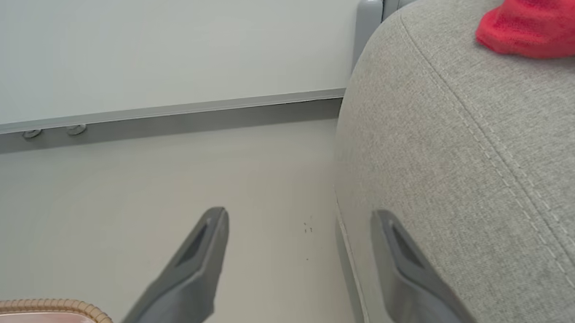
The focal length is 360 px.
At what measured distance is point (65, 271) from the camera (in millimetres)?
508

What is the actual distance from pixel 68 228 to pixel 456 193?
585 mm

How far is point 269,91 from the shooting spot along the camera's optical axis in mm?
662

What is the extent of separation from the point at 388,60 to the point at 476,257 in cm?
17.9

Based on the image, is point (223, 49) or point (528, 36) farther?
point (223, 49)

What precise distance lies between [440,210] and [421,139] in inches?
2.02

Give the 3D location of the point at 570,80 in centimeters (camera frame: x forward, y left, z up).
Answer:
(19.1, -15.1, 4.3)

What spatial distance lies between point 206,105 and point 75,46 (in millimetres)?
222

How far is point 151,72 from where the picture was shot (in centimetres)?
60.9

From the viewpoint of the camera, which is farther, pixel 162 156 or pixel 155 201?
pixel 162 156

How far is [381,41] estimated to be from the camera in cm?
31.9

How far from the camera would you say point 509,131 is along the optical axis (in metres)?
0.188

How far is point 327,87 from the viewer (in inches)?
26.51

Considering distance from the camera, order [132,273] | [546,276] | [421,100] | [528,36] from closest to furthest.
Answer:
1. [546,276]
2. [528,36]
3. [421,100]
4. [132,273]

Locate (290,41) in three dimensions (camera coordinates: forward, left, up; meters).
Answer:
(0.604, -0.004, 0.197)

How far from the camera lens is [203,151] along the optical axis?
0.675m

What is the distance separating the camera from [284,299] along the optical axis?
46.2 centimetres
